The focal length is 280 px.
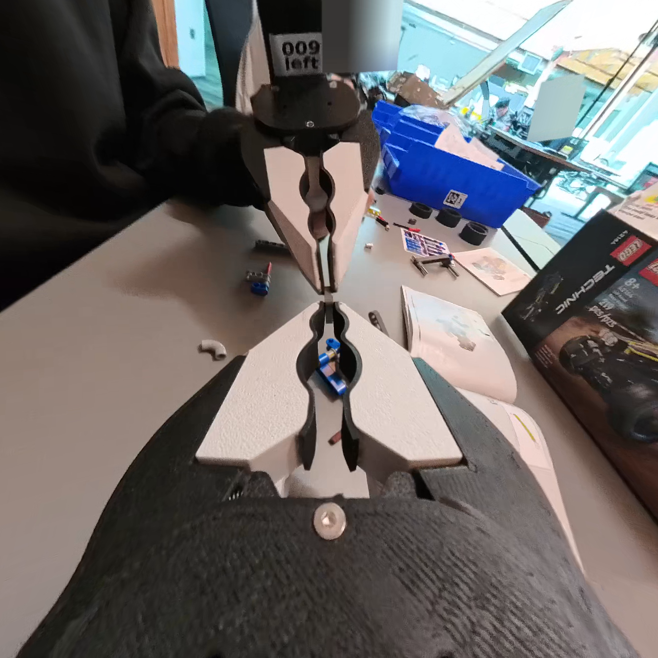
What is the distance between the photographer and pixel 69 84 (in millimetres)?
205

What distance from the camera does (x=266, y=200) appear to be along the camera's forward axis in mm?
170

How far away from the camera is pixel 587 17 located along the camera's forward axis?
12.222 ft

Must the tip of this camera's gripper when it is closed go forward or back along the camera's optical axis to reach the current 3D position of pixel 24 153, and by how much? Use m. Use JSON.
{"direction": "forward", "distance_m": 0.046}

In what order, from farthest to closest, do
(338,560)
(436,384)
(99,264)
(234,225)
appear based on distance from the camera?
(234,225) > (99,264) > (436,384) > (338,560)

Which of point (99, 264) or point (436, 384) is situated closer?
point (436, 384)

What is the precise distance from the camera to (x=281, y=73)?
0.19 metres

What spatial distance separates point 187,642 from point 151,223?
330 millimetres

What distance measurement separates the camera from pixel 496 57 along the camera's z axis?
1.11m

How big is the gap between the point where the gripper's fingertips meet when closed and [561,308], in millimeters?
272

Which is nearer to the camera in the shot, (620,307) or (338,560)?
(338,560)

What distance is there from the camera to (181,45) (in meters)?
3.36

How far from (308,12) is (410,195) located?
47.4cm

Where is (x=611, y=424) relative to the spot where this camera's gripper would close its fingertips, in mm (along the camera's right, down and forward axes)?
(240, 96, 82)

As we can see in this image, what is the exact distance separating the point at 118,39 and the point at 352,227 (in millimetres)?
311

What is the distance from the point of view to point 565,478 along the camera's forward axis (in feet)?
0.70

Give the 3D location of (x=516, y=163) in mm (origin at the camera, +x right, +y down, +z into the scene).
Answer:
(1981, -1745, 2919)

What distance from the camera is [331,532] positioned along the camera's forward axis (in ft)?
0.17

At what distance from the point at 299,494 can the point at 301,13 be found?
0.888ft

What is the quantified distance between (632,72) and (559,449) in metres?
5.63

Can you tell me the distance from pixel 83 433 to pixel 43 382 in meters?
0.04

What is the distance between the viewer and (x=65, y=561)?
0.371ft

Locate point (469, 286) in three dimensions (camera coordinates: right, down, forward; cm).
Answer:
(20.1, -6.1, 39.4)

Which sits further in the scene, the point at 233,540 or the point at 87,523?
the point at 87,523

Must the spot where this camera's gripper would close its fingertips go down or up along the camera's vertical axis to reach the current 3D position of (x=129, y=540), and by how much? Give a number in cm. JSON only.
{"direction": "down", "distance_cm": 5.3}

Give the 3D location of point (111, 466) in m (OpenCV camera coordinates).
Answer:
(-0.109, 0.069, 0.139)

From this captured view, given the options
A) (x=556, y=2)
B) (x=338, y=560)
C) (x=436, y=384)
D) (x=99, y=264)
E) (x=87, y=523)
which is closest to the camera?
(x=338, y=560)
